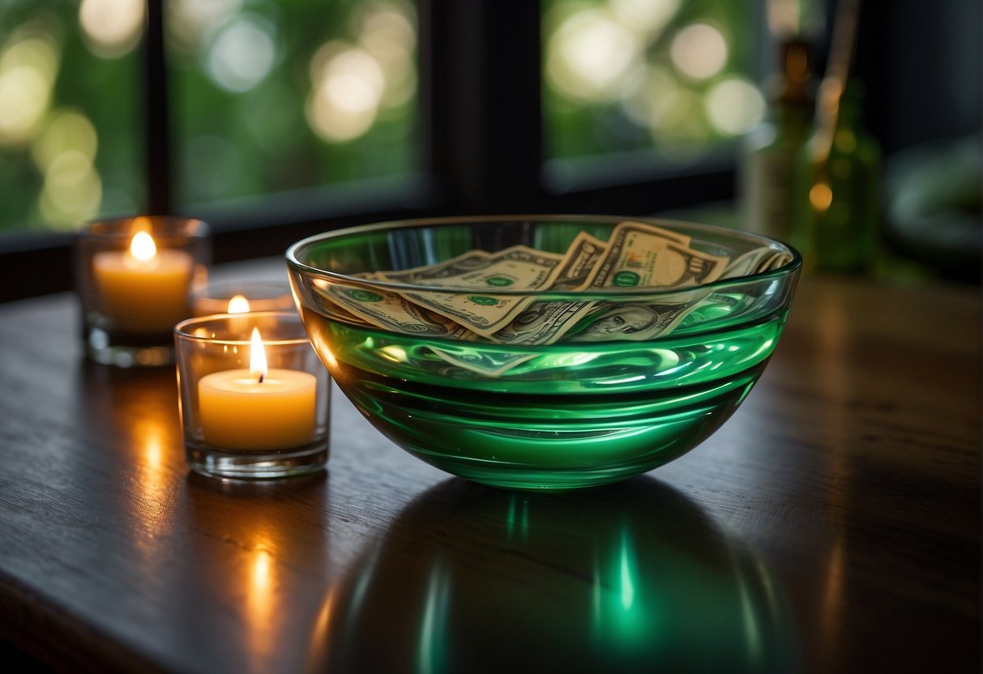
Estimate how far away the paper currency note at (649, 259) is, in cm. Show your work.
Endpoints: (601, 258), (728, 258)
Physical span ≈ 8.1 cm
Span in the image = 728 - 601 = 127 px
Focal length ≈ 1130 px
Distance = focal length · physical span / span in the image = 1130 · 8.1 / 127 = 72.1 cm
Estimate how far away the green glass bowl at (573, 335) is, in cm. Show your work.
Endpoints: (288, 274), (800, 274)
Physical span ≈ 25.4 cm
Span in the image = 800 - 288 = 512 px
Distance = focal length · physical span / span in the image = 1130 · 25.4 / 512 = 56.1 cm
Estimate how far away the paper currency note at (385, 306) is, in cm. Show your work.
Endpoints: (319, 293), (472, 332)
Physical span ≈ 8.0 cm
Span in the image = √((472 - 319)² + (332 - 293)²) = 158 px
Distance = focal length · physical span / span in the image = 1130 · 8.0 / 158 = 57.2 cm
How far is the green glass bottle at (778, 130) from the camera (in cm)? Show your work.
Endpoints: (794, 38), (759, 234)
Physical span ≈ 23.5 cm
Span in the image = √((794 - 759)² + (234 - 38)²) = 199 px
Distance = focal length · physical span / span in the image = 1130 · 23.5 / 199 = 133.4 cm
